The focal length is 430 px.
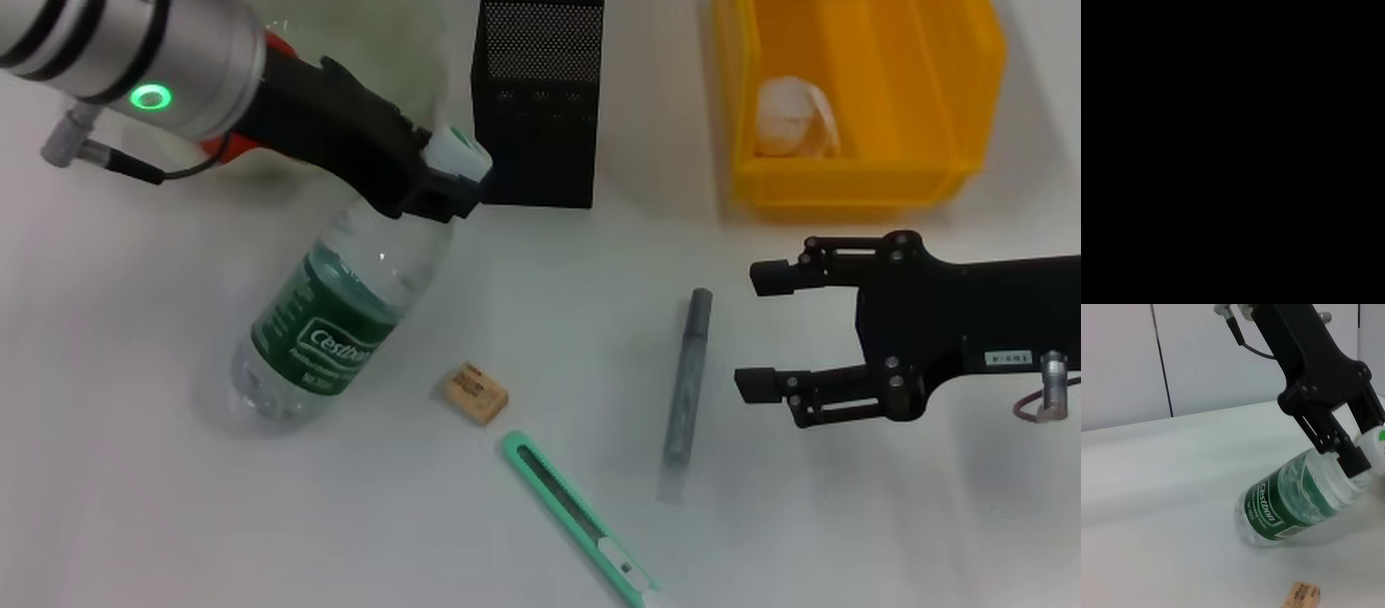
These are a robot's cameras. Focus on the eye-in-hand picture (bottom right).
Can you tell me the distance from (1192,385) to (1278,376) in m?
0.179

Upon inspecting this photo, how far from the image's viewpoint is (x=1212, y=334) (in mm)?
836

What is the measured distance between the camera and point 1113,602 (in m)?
0.377

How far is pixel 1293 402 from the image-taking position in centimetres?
31.4

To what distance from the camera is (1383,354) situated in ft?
2.649

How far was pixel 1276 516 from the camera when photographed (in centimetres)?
36.3

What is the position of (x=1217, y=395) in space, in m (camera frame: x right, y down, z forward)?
(-0.032, -0.124, 0.887)

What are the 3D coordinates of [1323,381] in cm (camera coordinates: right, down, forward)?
(6.7, -5.5, 31.1)

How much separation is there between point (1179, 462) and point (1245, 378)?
1.024 feet

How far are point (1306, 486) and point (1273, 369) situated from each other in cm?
58.2

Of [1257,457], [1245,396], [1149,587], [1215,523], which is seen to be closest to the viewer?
[1149,587]

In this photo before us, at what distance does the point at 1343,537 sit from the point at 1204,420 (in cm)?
45.4

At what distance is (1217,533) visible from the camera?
45.5 cm

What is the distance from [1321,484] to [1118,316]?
0.605 metres

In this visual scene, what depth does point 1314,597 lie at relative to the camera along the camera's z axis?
0.334m

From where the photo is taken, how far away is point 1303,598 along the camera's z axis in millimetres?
334

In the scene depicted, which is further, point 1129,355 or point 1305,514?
point 1129,355

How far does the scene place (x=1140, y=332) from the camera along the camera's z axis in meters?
0.812

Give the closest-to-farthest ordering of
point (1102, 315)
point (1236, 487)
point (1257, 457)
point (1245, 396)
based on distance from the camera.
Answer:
point (1236, 487)
point (1257, 457)
point (1102, 315)
point (1245, 396)

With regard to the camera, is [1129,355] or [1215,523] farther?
[1129,355]

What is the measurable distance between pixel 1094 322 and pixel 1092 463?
279mm

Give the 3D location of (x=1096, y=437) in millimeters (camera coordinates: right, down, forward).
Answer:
(-242, -33, 784)
